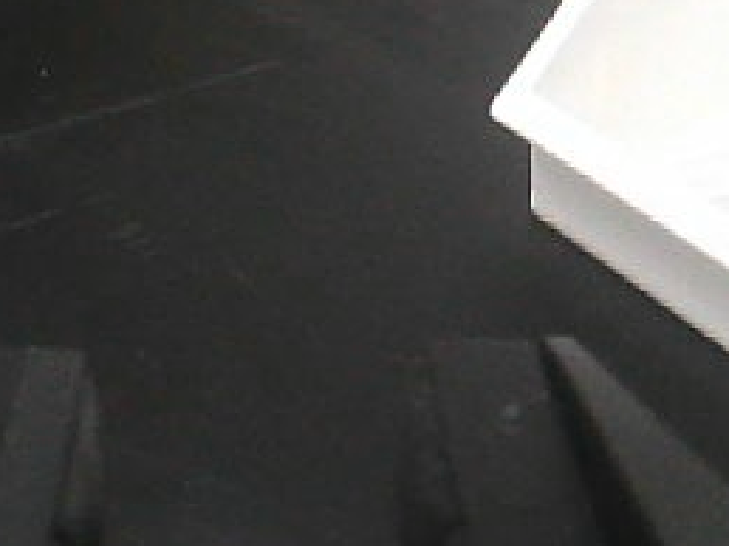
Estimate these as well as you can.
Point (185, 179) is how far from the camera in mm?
650 mm
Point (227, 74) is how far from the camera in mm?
735 mm
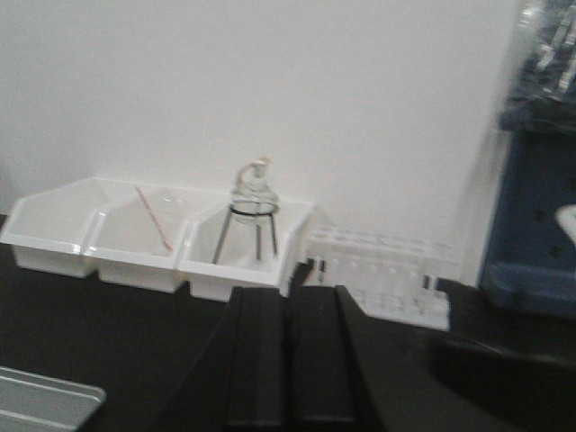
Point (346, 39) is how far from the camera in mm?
723 mm
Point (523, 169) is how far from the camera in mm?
679 mm
